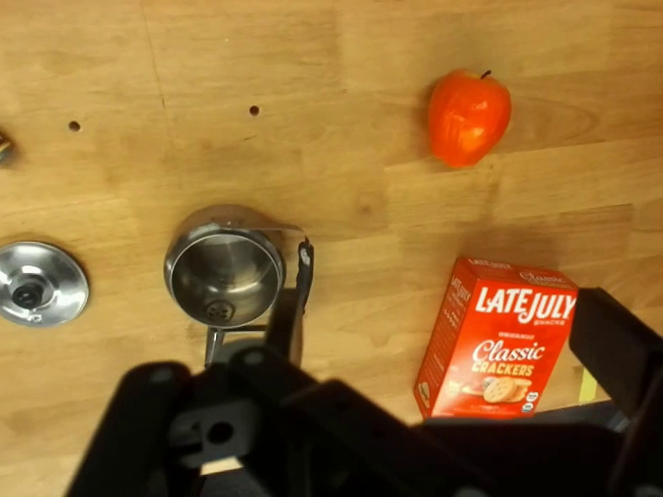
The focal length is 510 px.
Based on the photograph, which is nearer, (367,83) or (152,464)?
(152,464)

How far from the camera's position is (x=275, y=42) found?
45.6 cm

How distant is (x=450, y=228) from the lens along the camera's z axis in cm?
55.6

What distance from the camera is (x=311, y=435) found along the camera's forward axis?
0.088 meters

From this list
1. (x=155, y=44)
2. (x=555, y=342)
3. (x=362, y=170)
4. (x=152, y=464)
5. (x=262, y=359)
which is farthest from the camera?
(x=555, y=342)

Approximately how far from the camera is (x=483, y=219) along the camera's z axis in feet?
1.829

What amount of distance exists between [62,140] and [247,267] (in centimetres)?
20.5

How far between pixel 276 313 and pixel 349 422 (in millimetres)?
55

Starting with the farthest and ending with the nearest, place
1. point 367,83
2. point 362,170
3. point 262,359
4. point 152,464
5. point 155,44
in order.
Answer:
1. point 362,170
2. point 367,83
3. point 155,44
4. point 262,359
5. point 152,464

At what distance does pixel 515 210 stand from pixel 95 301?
46.0cm

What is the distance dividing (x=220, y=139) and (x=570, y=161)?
1.217ft

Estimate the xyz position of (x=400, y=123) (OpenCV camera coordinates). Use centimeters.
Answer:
(6.8, -12.4, 50.1)

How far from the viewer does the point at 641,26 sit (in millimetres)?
498

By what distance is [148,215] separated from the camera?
504 mm

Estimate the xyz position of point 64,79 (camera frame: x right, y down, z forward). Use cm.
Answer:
(-22.9, -14.6, 44.6)

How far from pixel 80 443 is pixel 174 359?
16.0cm

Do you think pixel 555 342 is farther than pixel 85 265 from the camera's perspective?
Yes

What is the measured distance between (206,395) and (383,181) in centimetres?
43.3

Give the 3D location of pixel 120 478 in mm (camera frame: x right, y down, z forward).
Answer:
(-33, 36, 80)

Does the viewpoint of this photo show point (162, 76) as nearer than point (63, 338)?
Yes

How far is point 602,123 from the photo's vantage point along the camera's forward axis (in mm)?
533

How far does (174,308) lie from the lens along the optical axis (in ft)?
1.803

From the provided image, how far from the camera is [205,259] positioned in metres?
0.517
